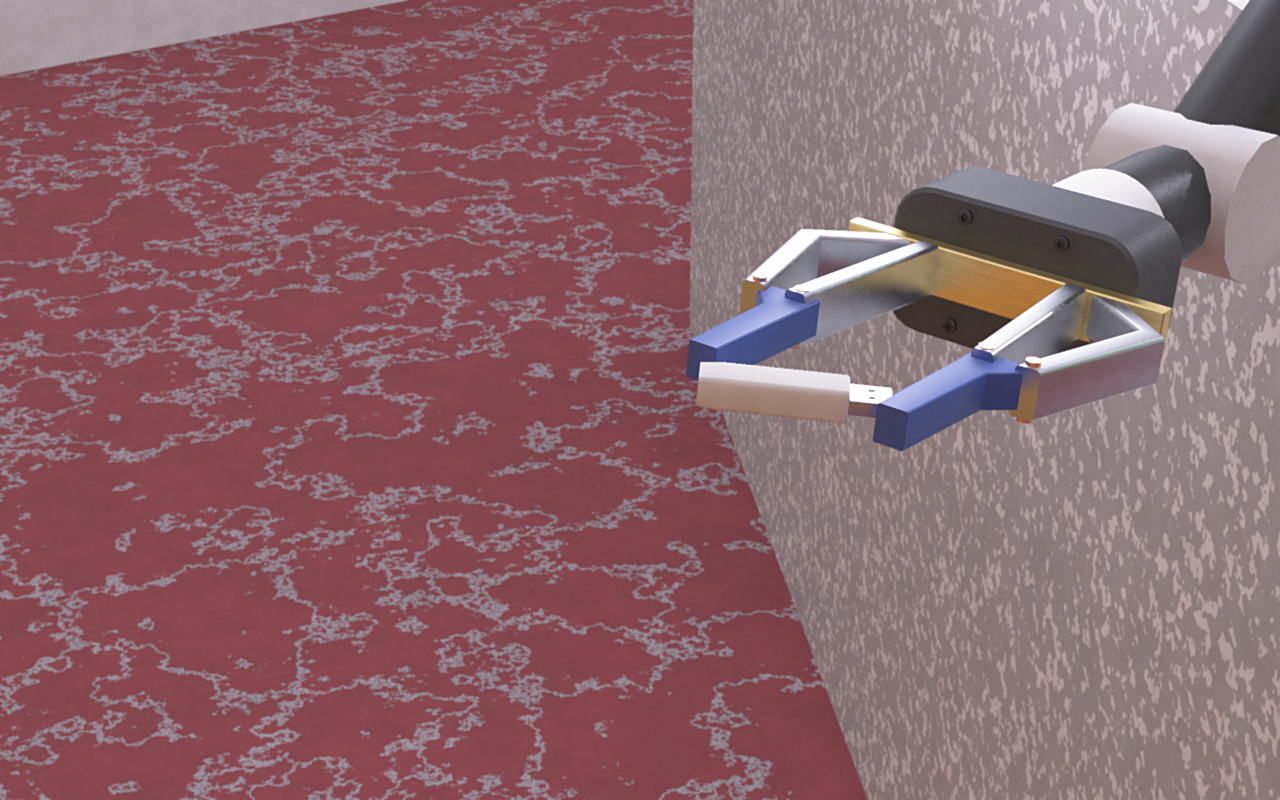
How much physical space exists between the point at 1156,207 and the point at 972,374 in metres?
0.165

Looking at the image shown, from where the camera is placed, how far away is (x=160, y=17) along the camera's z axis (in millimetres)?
4091

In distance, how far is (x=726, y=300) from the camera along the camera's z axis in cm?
258.3

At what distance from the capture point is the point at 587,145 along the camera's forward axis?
3.583 m

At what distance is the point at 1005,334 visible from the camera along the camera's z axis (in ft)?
2.108

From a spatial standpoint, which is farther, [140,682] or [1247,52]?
[140,682]

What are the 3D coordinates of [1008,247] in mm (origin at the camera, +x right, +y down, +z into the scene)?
(117, -48, 705)

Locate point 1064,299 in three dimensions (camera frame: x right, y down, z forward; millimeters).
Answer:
(129, -31, 675)

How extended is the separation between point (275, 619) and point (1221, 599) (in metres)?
1.311

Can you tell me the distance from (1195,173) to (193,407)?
2.025 meters

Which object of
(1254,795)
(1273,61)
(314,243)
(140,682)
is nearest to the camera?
(1273,61)

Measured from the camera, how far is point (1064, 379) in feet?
2.063

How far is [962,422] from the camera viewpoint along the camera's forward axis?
1553mm

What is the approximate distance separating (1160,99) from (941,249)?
46.4cm

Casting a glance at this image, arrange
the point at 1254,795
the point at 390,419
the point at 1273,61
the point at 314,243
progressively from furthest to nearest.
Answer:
the point at 314,243, the point at 390,419, the point at 1254,795, the point at 1273,61

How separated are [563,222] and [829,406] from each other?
267.2 cm

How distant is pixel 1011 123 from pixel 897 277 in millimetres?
728

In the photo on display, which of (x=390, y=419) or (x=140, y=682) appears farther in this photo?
(x=390, y=419)

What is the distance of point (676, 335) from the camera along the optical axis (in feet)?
9.430

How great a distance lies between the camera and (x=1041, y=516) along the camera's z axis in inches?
54.18

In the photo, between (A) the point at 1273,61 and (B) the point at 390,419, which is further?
(B) the point at 390,419

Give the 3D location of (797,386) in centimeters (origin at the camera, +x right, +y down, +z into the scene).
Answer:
(4.3, -0.4, 60.3)

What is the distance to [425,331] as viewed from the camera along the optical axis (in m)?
2.885
